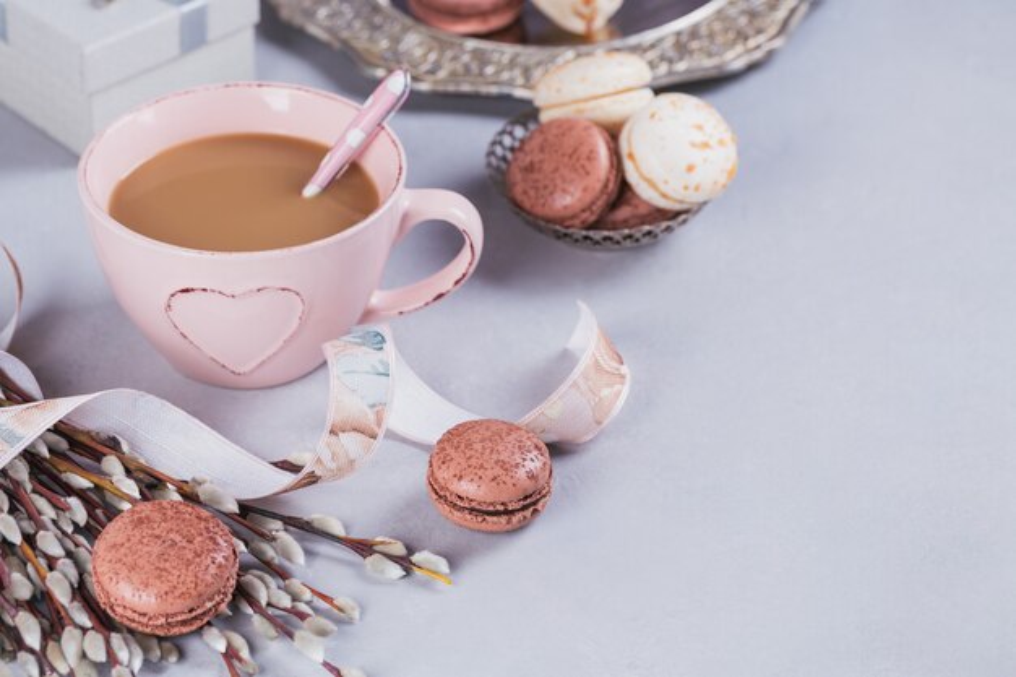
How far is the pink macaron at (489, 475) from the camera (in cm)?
70.1
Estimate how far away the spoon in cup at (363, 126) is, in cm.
75.5
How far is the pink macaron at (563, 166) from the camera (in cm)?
81.1
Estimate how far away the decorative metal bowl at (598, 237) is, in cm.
82.0
